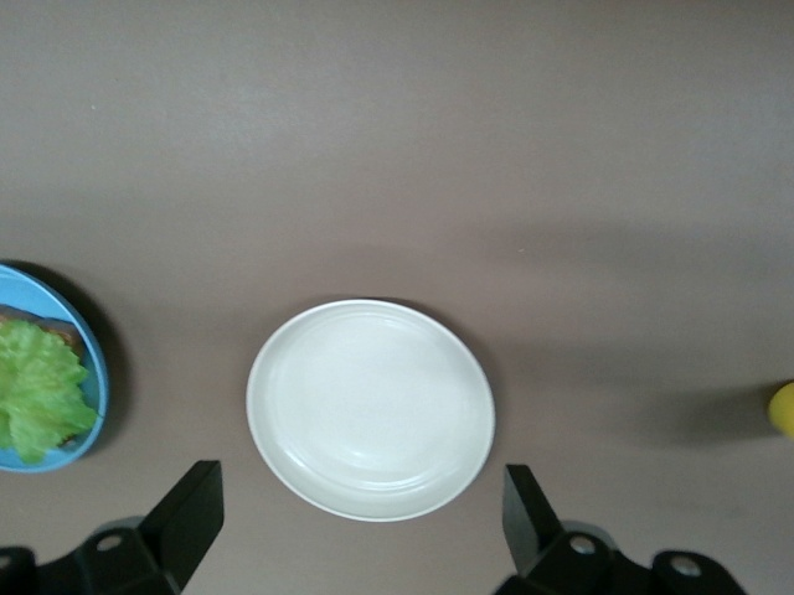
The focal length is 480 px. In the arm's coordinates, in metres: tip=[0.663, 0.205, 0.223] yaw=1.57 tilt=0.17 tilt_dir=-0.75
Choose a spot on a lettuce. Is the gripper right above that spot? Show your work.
Lettuce: at (45, 412)
Where the gripper would land: (414, 313)
Error right in the picture ≈ -0.315 m
Error up in the picture ≈ -0.089 m
Picture right, in the arm's axes = (cos(yaw), sin(yaw)) = (cos(1.57), sin(1.57)) = (0.001, 1.000)
Picture up, in the arm's axes = (-sin(yaw), cos(yaw)) = (-1.000, 0.001)
Move = error right * picture right + error up * picture up = -0.315 * (0.001, 1.000) + (-0.089) * (-1.000, 0.001) = (0.089, -0.315) m
Goal = tip + move = (0.663, 0.205) + (0.089, -0.315) = (0.752, -0.110) m
Length of the move = sqrt(0.089^2 + (-0.315)^2) = 0.327 m
Lined up (within 0.02 m)? 0.327 >= 0.02, so no
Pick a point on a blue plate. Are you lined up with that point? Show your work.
Blue plate: at (22, 291)
Where the gripper would land: (414, 313)
Error right in the picture ≈ -0.336 m
Error up in the picture ≈ 0.011 m
Picture right, in the arm's axes = (cos(yaw), sin(yaw)) = (cos(1.57), sin(1.57)) = (0.001, 1.000)
Picture up, in the arm's axes = (-sin(yaw), cos(yaw)) = (-1.000, 0.001)
Move = error right * picture right + error up * picture up = -0.336 * (0.001, 1.000) + 0.011 * (-1.000, 0.001) = (-0.011, -0.336) m
Goal = tip + move = (0.663, 0.205) + (-0.011, -0.336) = (0.652, -0.131) m
Length of the move = sqrt((-0.011)^2 + (-0.336)^2) = 0.336 m
Lined up (within 0.02 m)? 0.336 >= 0.02, so no
